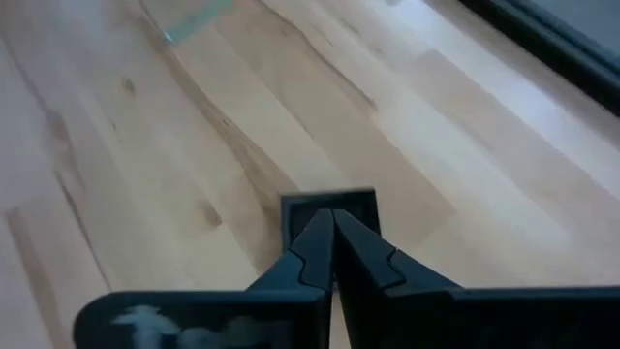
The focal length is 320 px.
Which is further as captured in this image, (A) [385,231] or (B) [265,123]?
(B) [265,123]

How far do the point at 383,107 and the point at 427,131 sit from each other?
0.039m

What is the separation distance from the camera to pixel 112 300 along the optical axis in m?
0.034

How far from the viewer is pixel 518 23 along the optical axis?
0.824ft

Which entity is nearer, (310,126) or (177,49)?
(310,126)

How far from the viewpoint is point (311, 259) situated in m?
0.069

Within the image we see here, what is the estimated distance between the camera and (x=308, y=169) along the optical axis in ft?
0.760

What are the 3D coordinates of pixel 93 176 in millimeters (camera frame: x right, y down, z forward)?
(-167, 3, 242)

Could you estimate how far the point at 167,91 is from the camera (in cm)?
26.7

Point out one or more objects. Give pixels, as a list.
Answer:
- small square black plate (329, 206)

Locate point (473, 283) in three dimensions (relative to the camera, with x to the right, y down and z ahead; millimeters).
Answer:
(103, 69, 195)

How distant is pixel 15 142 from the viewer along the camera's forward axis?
0.850ft

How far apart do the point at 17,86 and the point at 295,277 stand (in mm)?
355

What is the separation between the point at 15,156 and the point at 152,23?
16.3 centimetres

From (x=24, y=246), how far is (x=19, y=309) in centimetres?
4.3

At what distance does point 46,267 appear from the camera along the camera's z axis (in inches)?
8.60

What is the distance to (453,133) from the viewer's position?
23.3 centimetres

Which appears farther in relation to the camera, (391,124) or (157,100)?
(157,100)
